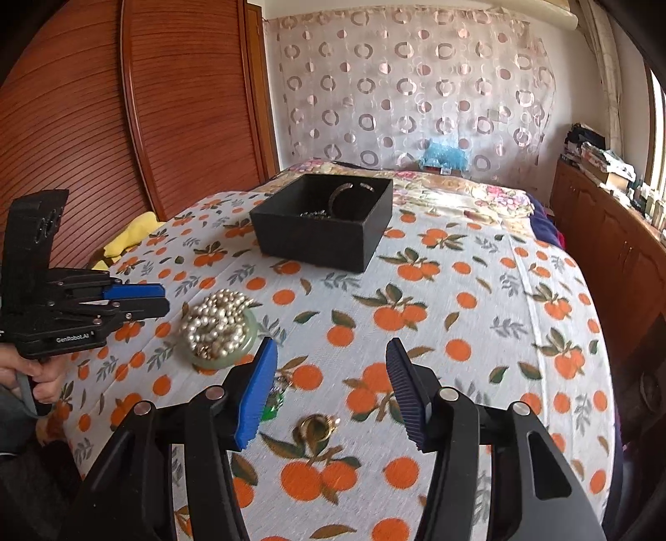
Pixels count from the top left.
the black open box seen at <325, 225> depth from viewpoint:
23 centimetres.
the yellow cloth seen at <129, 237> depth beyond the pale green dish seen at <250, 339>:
35 centimetres.
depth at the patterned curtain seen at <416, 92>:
147 centimetres.
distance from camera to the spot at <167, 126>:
72 centimetres.
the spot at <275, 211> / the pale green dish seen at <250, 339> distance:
16 centimetres.
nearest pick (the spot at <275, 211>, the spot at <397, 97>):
The spot at <275, 211>.
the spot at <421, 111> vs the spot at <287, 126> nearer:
The spot at <421, 111>.
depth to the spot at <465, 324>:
19 centimetres.
